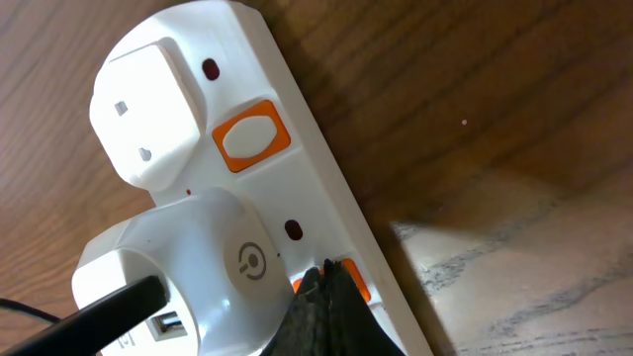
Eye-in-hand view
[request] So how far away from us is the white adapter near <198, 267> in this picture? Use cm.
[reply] 7.3
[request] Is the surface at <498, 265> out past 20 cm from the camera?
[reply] no
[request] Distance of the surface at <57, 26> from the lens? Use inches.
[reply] 6.1
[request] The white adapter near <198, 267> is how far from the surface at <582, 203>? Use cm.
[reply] 9.9
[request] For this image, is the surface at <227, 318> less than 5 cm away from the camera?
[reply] no
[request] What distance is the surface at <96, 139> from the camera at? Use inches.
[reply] 6.5
